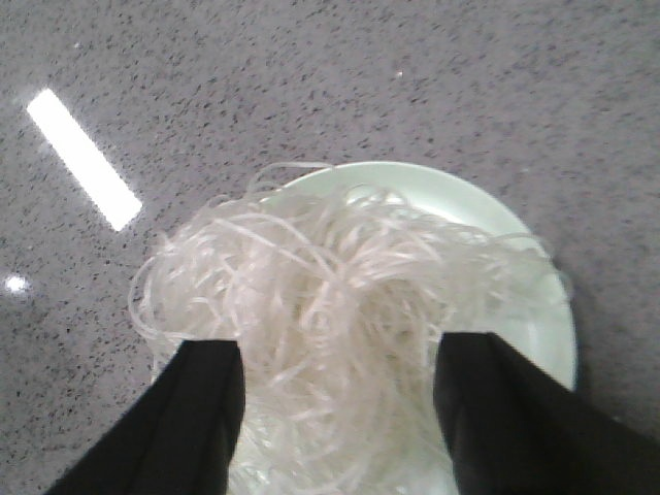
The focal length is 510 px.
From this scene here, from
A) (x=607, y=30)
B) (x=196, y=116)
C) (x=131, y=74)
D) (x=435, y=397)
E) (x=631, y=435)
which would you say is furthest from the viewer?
(x=131, y=74)

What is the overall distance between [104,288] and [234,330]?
118 mm

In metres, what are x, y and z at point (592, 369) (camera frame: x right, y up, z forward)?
(0.114, -0.058, 0.220)

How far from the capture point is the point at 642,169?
0.809 feet

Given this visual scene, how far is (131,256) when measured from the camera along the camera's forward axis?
11.72 inches

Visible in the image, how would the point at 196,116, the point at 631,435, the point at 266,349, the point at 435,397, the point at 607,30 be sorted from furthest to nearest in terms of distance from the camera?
1. the point at 196,116
2. the point at 607,30
3. the point at 266,349
4. the point at 435,397
5. the point at 631,435

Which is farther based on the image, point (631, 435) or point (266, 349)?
point (266, 349)

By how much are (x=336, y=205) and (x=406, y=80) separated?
0.092 meters

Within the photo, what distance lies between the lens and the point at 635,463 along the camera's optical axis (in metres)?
0.065

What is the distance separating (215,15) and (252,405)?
265 millimetres

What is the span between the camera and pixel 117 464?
0.070 meters

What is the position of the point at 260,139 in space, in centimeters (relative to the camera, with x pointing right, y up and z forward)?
(-4.0, 5.7, 30.5)

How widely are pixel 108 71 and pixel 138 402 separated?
32.4 centimetres

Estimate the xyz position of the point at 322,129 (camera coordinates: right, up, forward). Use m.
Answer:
(-0.003, 0.062, 0.297)

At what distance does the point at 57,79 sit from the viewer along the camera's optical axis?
0.360 m

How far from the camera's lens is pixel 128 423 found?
7.8 centimetres

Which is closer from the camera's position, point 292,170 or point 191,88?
point 292,170

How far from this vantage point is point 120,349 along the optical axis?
10.98 inches

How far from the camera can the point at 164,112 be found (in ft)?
1.077

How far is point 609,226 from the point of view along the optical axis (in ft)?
0.788

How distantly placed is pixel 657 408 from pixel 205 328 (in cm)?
19.3

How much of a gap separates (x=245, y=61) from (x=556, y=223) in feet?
0.689

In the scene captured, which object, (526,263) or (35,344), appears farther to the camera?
(35,344)
